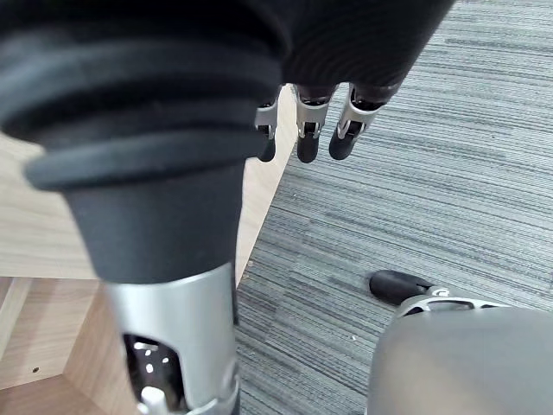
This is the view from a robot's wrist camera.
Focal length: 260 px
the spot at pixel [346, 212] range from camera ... 631 mm
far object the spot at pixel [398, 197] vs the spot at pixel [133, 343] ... the spot at pixel [398, 197]
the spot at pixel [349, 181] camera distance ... 644 mm
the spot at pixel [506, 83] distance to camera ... 585 mm
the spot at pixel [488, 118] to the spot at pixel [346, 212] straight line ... 380 mm
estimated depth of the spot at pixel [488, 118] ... 582 mm
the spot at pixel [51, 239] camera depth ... 228 mm
